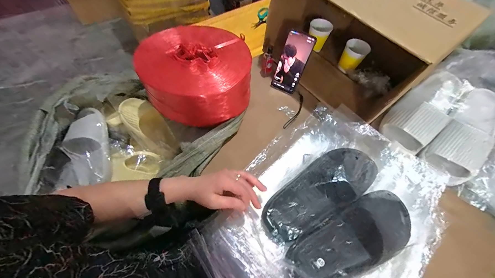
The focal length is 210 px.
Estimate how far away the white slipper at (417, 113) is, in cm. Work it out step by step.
Edges: (391, 141), (456, 76)
Real size across the line of sight ≈ 23.8 cm
Size in the image = √((456 − 391)² + (141 − 76)²) = 92 px
Distance from the camera = focal length × real size ÷ size in the image = 210 × 23.8 ÷ 92 = 54.3 cm
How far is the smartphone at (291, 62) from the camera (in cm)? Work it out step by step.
Edges: (304, 33), (279, 89)
Real size across the line of sight ≈ 17.0 cm
Size in the image = √((304 − 279)² + (89 − 33)²) = 61 px
Distance from the camera = focal length × real size ÷ size in the image = 210 × 17.0 ÷ 61 = 58.5 cm
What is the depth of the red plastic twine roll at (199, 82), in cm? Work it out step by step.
Edges: (133, 64), (252, 64)
Real size across the line of sight ≈ 30.4 cm
Size in the image = 252 − 133 = 119 px
Distance from the camera = focal length × real size ÷ size in the image = 210 × 30.4 ÷ 119 = 53.6 cm
